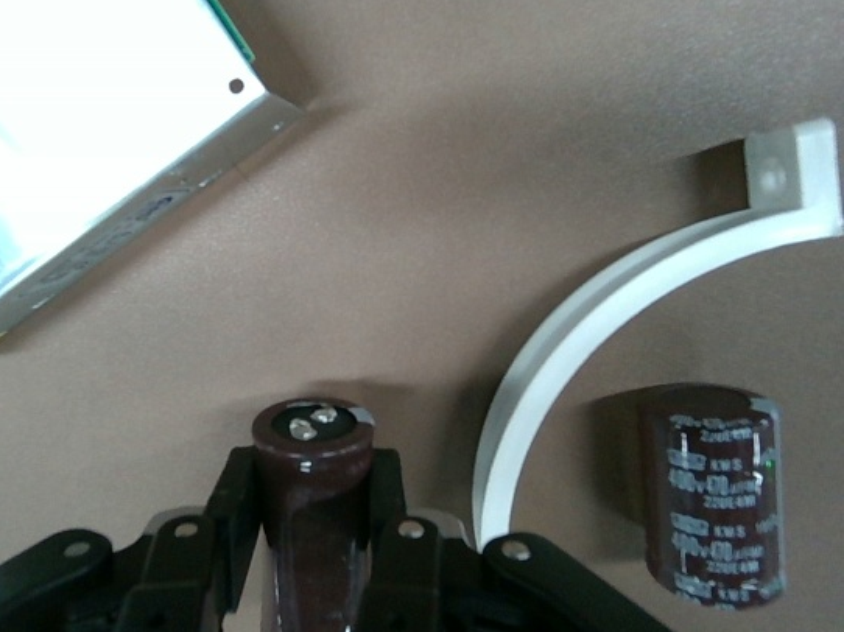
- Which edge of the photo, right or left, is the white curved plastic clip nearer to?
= right
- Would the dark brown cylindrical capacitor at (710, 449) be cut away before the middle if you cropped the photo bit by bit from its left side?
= no
